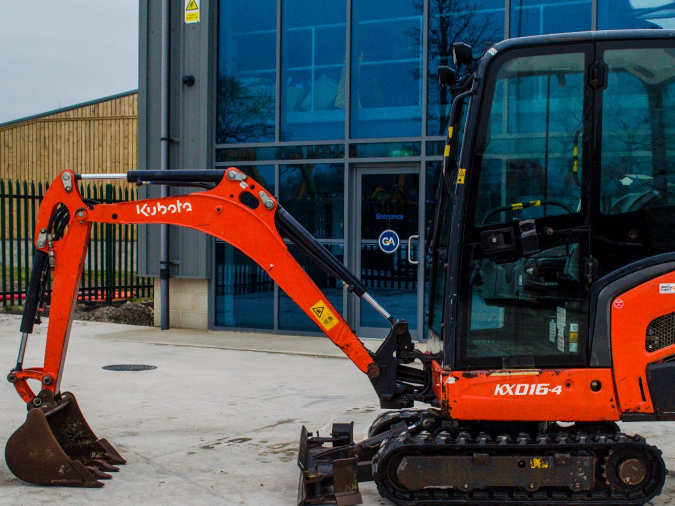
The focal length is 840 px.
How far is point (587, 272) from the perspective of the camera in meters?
4.84

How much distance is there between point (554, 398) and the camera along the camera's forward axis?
489 centimetres

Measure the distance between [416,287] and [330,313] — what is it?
21.4 ft

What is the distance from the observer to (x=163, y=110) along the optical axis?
531 inches

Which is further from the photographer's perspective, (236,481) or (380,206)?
(380,206)

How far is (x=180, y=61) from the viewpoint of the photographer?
44.9 feet

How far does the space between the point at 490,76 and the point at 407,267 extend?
7206mm

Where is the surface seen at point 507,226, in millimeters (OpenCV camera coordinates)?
(998, -158, 4903)

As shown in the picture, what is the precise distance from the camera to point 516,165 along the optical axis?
494 centimetres

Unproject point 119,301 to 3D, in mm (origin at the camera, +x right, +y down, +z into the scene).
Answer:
(-4399, 972, 17113)

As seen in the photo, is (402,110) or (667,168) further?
(402,110)

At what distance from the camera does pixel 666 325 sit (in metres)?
4.88

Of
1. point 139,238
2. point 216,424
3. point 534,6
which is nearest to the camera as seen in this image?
point 216,424

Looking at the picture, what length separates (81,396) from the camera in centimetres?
834

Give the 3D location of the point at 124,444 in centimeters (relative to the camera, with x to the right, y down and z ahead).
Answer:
(-163, 147, 648)

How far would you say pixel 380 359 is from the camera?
5460 millimetres

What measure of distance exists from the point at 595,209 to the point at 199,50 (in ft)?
32.4

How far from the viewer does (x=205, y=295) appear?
13.5 metres

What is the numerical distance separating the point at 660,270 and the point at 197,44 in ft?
33.5

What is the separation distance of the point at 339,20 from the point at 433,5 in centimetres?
152

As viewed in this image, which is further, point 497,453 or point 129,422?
point 129,422

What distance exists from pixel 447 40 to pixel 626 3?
2454 millimetres

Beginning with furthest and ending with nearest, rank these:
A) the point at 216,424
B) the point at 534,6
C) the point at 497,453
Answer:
1. the point at 534,6
2. the point at 216,424
3. the point at 497,453
